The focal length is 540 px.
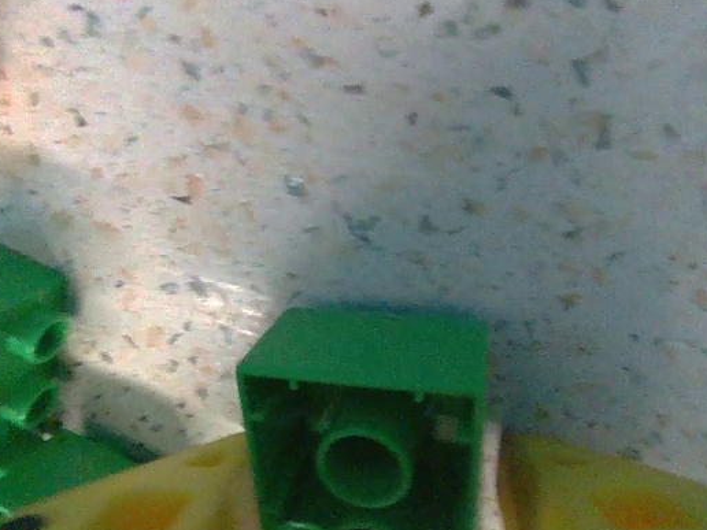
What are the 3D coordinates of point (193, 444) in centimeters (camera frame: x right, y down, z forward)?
(-3.2, 3.6, 10.8)

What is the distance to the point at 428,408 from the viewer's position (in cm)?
8.0

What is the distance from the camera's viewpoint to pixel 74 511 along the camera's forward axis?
6.7cm

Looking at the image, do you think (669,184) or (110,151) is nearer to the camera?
(669,184)

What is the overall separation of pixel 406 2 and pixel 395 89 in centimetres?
1.1

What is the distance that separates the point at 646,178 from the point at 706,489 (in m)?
0.04

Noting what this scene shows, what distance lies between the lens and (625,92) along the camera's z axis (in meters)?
0.07

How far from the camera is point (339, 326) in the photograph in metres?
0.08

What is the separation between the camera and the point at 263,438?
7.9 centimetres

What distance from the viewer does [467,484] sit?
0.08 m

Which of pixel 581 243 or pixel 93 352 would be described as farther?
pixel 93 352

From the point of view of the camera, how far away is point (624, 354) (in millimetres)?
79

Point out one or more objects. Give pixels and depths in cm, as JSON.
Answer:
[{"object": "green brick", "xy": [367, 378], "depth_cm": 7.0}]

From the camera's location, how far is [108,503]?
7.2 centimetres

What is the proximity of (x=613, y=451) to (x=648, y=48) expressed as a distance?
61 mm

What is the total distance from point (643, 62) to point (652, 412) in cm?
5.2

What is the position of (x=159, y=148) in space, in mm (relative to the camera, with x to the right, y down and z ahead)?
(-31, -19, 88)
